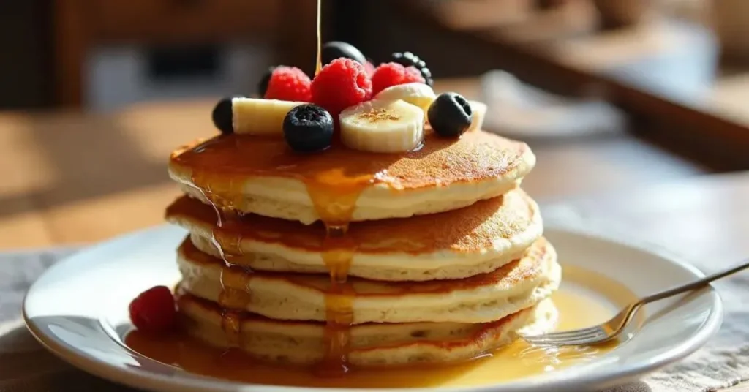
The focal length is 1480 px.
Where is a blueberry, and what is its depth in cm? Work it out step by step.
Location: (308, 128)
Endpoints: (283, 125), (332, 131)
Span in pixels = sqrt((332 - 283)^2 + (131 - 125)^2) = 49 px
Actual span: about 1.6 cm
Distance from the camera = focal length * actual span / span in pixels = 1480 * 1.6 / 49 = 48.3 cm
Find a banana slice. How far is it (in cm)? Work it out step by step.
Location: (382, 126)
Endpoints: (341, 126), (423, 125)
Span in pixels = sqrt((423 - 341)^2 + (126 - 125)^2) = 82 px
Actual span: about 2.7 cm
Distance from the camera = focal length * actual span / span in pixels = 1480 * 2.7 / 82 = 48.7 cm
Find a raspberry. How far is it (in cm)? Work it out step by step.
Location: (341, 85)
Endpoints: (312, 99), (366, 74)
Span in pixels = sqrt((366 - 312)^2 + (99 - 74)^2) = 60 px
Actual span: about 2.0 cm
Distance from the camera = focal length * actual span / span in pixels = 1480 * 2.0 / 60 = 49.3 cm
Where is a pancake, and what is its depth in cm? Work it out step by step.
Location: (372, 293)
Endpoints: (181, 287), (552, 290)
Span in pixels = sqrt((552 - 181)^2 + (290 - 287)^2) = 371 px
Actual span: about 12.0 cm
Distance from the camera = focal length * actual span / span in pixels = 1480 * 12.0 / 371 = 47.9 cm
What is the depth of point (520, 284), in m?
0.488
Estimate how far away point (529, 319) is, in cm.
50.6
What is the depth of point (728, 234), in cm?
64.3
